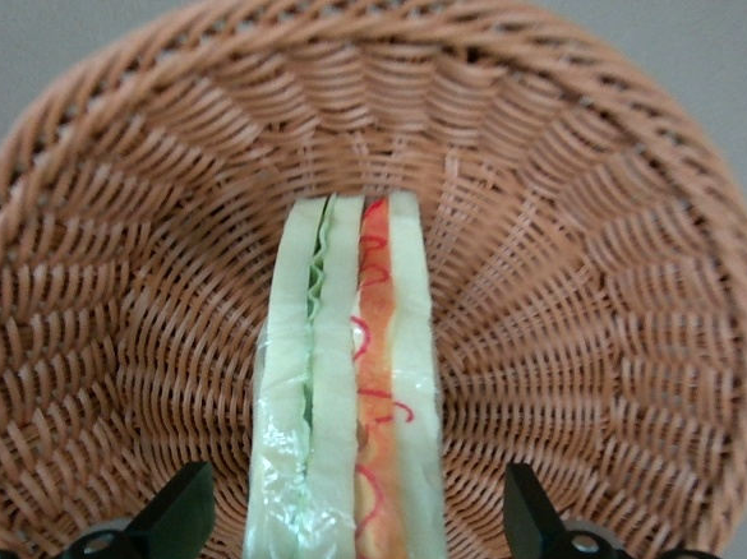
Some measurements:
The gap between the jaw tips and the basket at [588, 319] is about 11.6cm.
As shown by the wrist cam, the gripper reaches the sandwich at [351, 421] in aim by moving up.
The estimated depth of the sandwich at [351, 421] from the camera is 13.0cm.
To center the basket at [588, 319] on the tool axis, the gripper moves 9.3cm right and 4.1cm up.
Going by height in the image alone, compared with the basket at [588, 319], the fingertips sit lower.
